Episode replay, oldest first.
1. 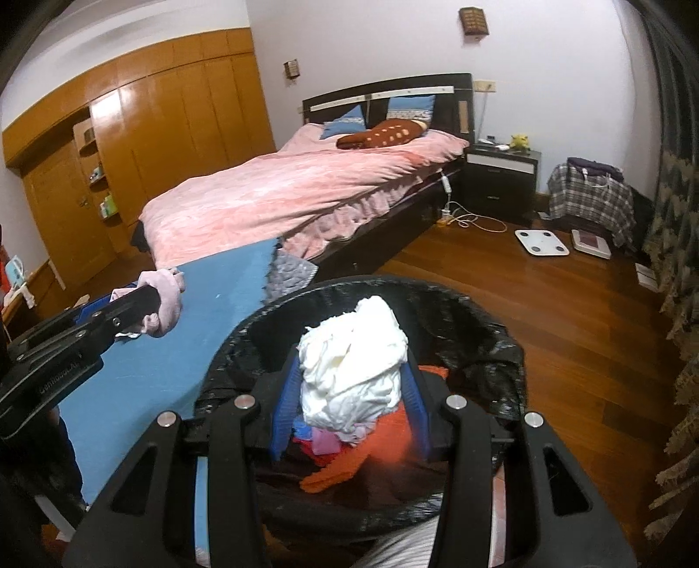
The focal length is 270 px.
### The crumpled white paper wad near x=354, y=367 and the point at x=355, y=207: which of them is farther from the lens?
The point at x=355, y=207.

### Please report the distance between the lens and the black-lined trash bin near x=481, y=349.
26.2 centimetres.

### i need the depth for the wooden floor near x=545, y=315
87.3 centimetres.

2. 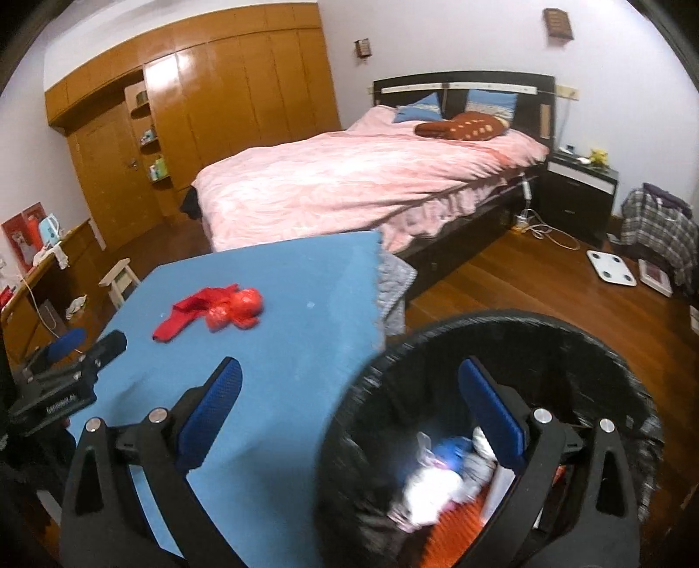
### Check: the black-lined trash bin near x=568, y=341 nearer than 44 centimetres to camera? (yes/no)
Yes.

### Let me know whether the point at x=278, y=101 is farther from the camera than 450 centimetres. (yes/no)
No.

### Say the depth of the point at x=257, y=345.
32.6 centimetres.

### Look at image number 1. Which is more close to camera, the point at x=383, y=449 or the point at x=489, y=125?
The point at x=383, y=449.

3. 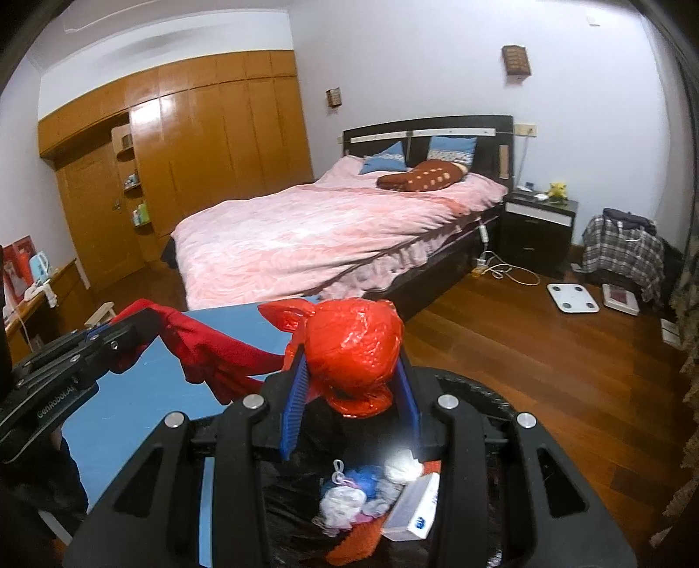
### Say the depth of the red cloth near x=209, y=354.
15.5 centimetres.

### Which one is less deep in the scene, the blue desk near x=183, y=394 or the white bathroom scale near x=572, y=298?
The blue desk.

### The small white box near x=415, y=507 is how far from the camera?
24.4 centimetres.

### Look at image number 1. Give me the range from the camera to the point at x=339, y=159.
124.1 centimetres.

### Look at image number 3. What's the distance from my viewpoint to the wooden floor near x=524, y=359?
92.1 centimetres.

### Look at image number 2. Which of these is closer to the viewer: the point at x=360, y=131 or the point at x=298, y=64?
The point at x=360, y=131.

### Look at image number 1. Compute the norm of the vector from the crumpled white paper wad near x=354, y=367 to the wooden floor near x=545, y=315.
111.8 centimetres.

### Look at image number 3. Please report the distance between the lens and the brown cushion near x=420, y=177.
150.7 centimetres.

